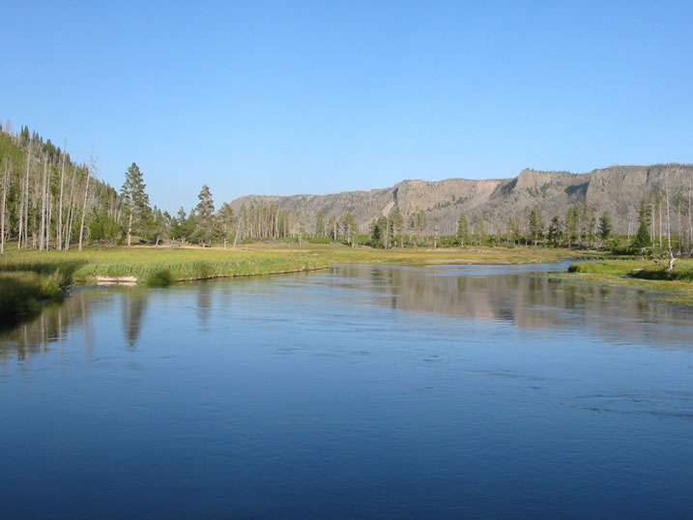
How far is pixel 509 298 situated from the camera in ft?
125

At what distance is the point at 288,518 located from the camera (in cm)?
818

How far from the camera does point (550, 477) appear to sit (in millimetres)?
9734

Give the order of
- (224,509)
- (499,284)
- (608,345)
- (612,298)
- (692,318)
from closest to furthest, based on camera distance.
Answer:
(224,509)
(608,345)
(692,318)
(612,298)
(499,284)

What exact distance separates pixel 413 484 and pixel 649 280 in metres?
47.5

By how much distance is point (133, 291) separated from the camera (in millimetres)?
38438

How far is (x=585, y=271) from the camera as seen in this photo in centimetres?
6341

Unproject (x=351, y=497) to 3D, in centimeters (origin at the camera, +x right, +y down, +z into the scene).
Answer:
(7, 350, 890)

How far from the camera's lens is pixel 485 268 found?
259 feet

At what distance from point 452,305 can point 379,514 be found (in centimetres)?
2613

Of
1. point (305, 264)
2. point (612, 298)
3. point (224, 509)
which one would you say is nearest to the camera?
point (224, 509)

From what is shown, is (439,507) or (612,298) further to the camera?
(612,298)

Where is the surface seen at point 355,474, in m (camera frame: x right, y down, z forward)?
(0.14, 3.45, 9.72)

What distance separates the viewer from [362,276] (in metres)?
58.8

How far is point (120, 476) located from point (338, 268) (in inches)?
2579

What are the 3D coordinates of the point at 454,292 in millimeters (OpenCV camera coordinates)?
(7575, 2266, 42188)

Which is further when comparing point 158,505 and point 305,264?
point 305,264

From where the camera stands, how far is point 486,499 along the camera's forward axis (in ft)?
29.3

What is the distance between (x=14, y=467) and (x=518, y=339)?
57.4ft

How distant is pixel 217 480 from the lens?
9.34 meters

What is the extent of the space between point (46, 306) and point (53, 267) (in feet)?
37.4

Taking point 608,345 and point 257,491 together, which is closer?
point 257,491

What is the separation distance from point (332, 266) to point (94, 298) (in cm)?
4721
